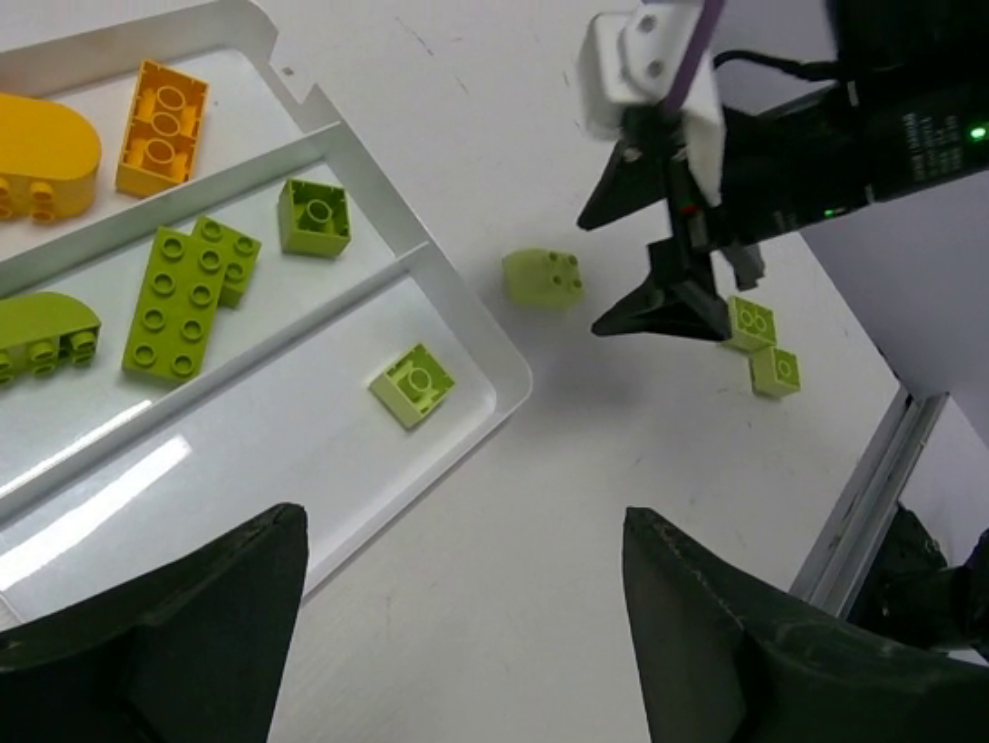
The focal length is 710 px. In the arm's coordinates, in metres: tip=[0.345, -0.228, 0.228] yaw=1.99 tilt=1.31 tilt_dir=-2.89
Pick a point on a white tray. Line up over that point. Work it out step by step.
White tray: pixel (75, 481)
Spot straight below the gripper: (230, 628)
Gap right in the image ≈ -0.073 m
Gap up in the image ≈ 0.055 m
Image right, in the arm's axes = (cos(yaw), sin(yaw)) = (cos(1.99), sin(1.99)) = (-0.407, 0.913)
Image up, in the arm's axes = (-sin(yaw), cos(yaw)) = (-0.913, -0.407)
Move = gap right × image right + gap up × image up = -0.073 × (-0.407, 0.913) + 0.055 × (-0.913, -0.407) = (-0.021, -0.089) m
Goal = tip + move = (0.345, -0.228) + (-0.021, -0.089) = (0.324, -0.317) m
Length of the move = √((-0.021)² + (-0.089)²) = 0.091 m
Lined up before moving (within 0.02 m)? 0.091 ≥ 0.02, so no
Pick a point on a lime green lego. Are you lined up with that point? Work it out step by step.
Lime green lego: pixel (35, 334)
Spot straight below the gripper: (230, 628)
Gap right in the image ≈ -0.098 m
Gap up in the image ≈ 0.104 m
Image right, in the arm's axes = (cos(yaw), sin(yaw)) = (cos(1.99), sin(1.99)) = (-0.407, 0.913)
Image up, in the arm's axes = (-sin(yaw), cos(yaw)) = (-0.913, -0.407)
Move = gap right × image right + gap up × image up = -0.098 × (-0.407, 0.913) + 0.104 × (-0.913, -0.407) = (-0.055, -0.132) m
Goal = tip + move = (0.345, -0.228) + (-0.055, -0.132) = (0.290, -0.360) m
Length of the move = √((-0.055)² + (-0.132)²) = 0.143 m
Lined up (within 0.02 m)? 0.143 ≥ 0.02, so no
